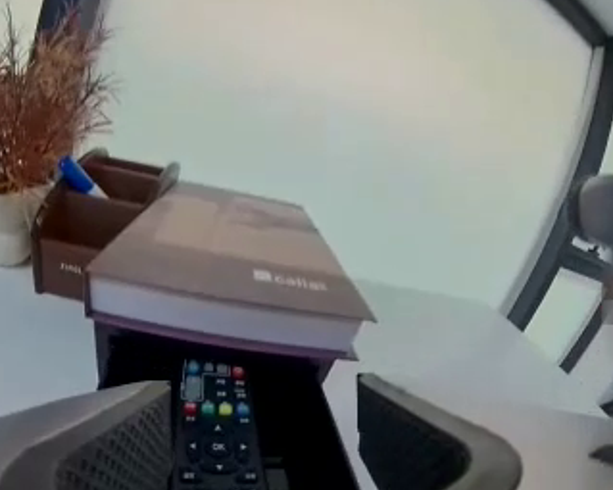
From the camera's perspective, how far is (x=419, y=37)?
0.67 meters

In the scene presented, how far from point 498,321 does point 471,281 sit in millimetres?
551

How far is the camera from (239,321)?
0.525ft

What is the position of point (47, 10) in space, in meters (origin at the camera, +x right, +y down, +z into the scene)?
(-0.539, -0.516, 0.373)

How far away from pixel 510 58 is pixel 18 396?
1.25 metres

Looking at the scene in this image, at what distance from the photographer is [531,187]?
3.048 feet

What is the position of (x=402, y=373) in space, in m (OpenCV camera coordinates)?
(0.106, 0.139, 0.299)

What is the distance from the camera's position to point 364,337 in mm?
345

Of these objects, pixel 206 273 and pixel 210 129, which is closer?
pixel 206 273

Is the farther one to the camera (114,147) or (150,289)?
(114,147)

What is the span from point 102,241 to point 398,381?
1.086 feet

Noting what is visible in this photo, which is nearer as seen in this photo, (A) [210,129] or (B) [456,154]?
(A) [210,129]

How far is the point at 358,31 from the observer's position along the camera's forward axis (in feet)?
2.11

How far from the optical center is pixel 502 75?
2.490 feet

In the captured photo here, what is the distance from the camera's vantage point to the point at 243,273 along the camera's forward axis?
0.604 ft

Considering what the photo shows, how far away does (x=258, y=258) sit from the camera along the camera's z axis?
0.21 m

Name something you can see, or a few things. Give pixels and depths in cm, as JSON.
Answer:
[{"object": "brown book", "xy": [227, 268], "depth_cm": 18.5}]

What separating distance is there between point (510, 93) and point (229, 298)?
106.8 cm
